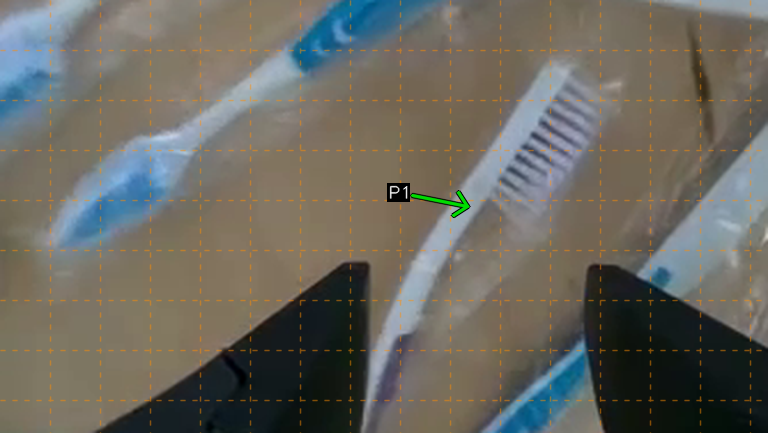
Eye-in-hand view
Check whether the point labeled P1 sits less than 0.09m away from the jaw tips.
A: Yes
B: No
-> A
